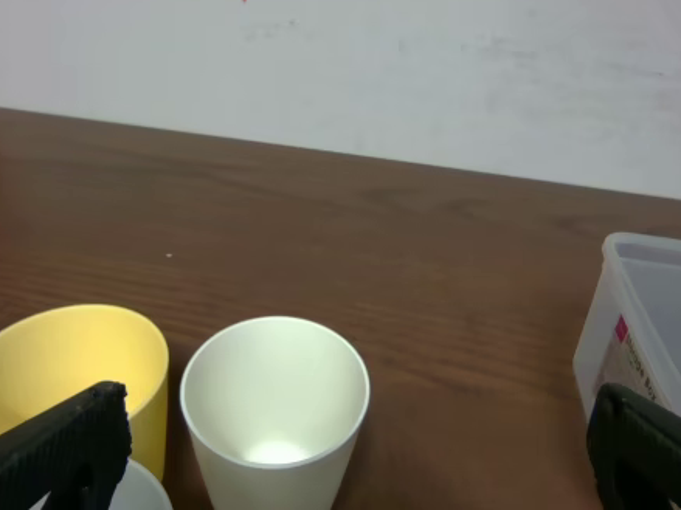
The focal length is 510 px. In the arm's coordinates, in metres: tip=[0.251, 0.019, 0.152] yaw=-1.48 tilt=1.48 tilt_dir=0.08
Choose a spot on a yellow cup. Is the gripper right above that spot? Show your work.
Yellow cup: pixel (56, 379)
Where the gripper would land: below the image
Error right in the image ≈ -0.127 m
Error up in the image ≈ 0.103 m
Image right, in the arm's axes = (cos(yaw), sin(yaw)) = (cos(-1.48), sin(-1.48)) = (0.091, -0.996)
Image up, in the arm's axes = (-sin(yaw), cos(yaw)) = (0.996, 0.091)
Move = error right × image right + error up × image up = -0.127 × (0.091, -0.996) + 0.103 × (0.996, 0.091) = (0.091, 0.136) m
New position = tip + move = (0.251, 0.019) + (0.091, 0.136) = (0.342, 0.155) m
Length of the move = √(0.091² + 0.136²) = 0.164 m
Lined up (within 0.02 m)? 0.164 ≥ 0.02, so no
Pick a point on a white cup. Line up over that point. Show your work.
White cup: pixel (272, 408)
Where the gripper would land: below the image
Error right in the image ≈ -0.025 m
Error up in the image ≈ 0.108 m
Image right, in the arm's axes = (cos(yaw), sin(yaw)) = (cos(-1.48), sin(-1.48)) = (0.091, -0.996)
Image up, in the arm's axes = (-sin(yaw), cos(yaw)) = (0.996, 0.091)
Move = error right × image right + error up × image up = -0.025 × (0.091, -0.996) + 0.108 × (0.996, 0.091) = (0.105, 0.035) m
New position = tip + move = (0.251, 0.019) + (0.105, 0.035) = (0.356, 0.054) m
Length of the move = √(0.105² + 0.035²) = 0.111 m
Already lined up (within 0.02 m)? 0.111 ≥ 0.02, so no
